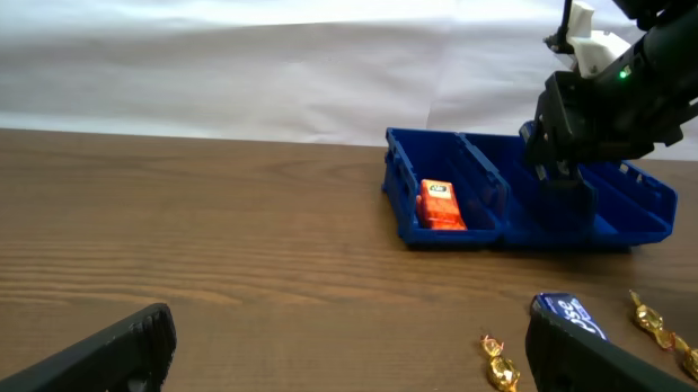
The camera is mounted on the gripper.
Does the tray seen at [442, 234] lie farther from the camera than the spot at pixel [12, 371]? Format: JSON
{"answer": true}
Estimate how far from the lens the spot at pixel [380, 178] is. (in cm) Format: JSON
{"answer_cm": 53.9}
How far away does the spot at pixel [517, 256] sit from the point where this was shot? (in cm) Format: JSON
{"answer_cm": 40.8}
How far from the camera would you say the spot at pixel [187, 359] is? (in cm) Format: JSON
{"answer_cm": 26.5}
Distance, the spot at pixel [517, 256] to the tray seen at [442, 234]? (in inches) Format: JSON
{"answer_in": 3.9}
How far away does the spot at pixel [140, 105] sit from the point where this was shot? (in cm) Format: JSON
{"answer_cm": 56.7}
